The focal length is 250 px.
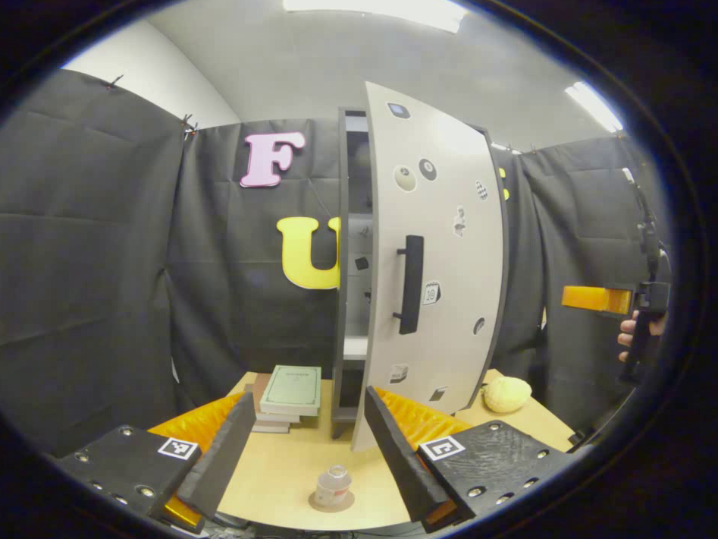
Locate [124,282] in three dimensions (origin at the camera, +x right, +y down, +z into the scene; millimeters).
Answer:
(-841, 54, 571)

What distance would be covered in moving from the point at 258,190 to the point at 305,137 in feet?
1.264

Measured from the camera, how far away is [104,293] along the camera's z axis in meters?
0.474

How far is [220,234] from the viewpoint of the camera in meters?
0.884

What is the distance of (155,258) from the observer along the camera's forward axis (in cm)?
73.0

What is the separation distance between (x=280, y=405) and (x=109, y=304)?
2.359ft

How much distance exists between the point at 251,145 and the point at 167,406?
1.448 metres

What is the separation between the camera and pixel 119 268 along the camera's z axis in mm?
549

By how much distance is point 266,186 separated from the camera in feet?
3.094

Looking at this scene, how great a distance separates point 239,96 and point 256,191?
2.168 m

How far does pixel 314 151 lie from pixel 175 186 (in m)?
0.687

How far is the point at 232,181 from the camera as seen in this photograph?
0.910 metres

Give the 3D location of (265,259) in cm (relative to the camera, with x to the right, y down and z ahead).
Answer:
(-37.1, -4.8, 91.6)

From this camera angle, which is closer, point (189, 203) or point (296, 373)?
point (296, 373)

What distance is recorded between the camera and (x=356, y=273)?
0.786 m

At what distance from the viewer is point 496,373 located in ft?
3.093

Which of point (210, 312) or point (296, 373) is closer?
point (296, 373)

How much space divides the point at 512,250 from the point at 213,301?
1.415 metres

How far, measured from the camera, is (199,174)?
869 millimetres

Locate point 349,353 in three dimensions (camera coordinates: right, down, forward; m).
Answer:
(-0.016, 0.213, 0.515)
